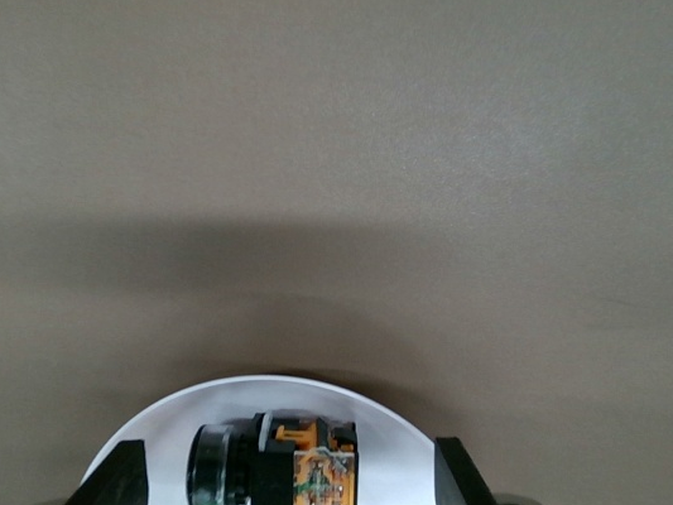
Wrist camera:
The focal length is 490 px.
Query: Point to the orange switch, then give the depth in millimetres. (Use "not visible" if it's out of view.)
Result: (274,472), 183 mm
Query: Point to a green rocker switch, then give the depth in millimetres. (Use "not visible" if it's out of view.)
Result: not visible
Query: Give the range difference of the point at (659,265) relative to the point at (436,472). Measure in millimetres. Roughly is fine. Reply in plain English.
Result: Subtracting the depth of the point at (436,472) from that of the point at (659,265) gives 54 mm.
